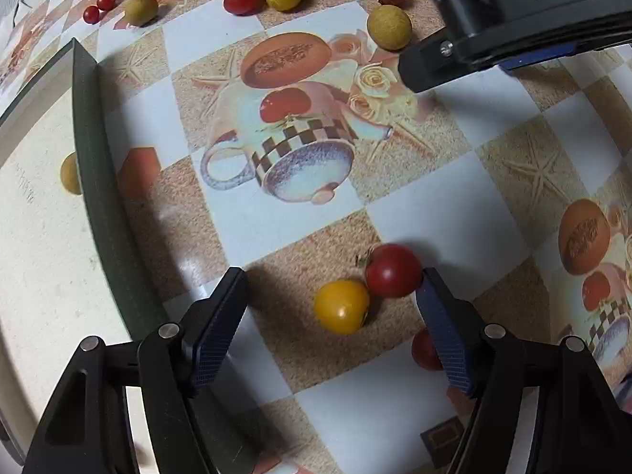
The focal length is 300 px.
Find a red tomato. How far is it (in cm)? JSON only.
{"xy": [393, 268], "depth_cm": 10.5}
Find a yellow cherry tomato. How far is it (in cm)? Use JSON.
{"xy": [340, 307], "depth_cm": 10.4}
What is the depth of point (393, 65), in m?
0.15
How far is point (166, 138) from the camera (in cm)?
14.1
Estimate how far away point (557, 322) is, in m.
0.11
